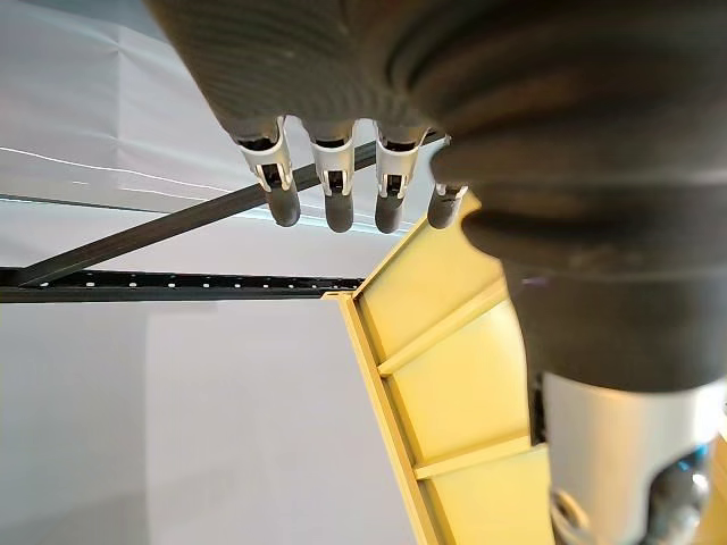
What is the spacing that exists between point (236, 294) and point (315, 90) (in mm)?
671

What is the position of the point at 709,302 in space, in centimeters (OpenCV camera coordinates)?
(4.8, 0.3, 4.8)

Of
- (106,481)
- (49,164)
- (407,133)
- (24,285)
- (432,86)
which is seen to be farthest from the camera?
(49,164)

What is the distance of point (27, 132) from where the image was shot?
89.1 cm

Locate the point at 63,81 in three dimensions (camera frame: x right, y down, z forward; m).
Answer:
(-0.944, -0.618, 1.015)

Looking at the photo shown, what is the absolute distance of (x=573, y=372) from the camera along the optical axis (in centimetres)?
6.1

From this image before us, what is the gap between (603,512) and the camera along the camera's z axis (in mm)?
63

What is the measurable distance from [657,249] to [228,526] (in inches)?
35.14

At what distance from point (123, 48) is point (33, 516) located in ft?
4.654

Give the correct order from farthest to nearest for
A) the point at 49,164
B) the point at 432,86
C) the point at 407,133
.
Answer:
1. the point at 49,164
2. the point at 407,133
3. the point at 432,86

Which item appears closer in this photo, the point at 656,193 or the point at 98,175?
the point at 656,193

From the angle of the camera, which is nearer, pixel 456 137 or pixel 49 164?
pixel 456 137

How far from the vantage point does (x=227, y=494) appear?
728 millimetres

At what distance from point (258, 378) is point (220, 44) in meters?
0.921

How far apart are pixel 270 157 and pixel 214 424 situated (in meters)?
0.819

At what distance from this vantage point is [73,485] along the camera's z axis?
60.6cm

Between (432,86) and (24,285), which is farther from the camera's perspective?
(24,285)

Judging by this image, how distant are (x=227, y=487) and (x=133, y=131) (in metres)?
1.082

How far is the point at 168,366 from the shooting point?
0.793 m

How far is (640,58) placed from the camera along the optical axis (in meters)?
0.041

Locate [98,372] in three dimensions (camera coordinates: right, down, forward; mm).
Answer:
(-579, 187, 713)

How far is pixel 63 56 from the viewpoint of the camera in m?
1.052

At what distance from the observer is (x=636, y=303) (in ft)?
0.166
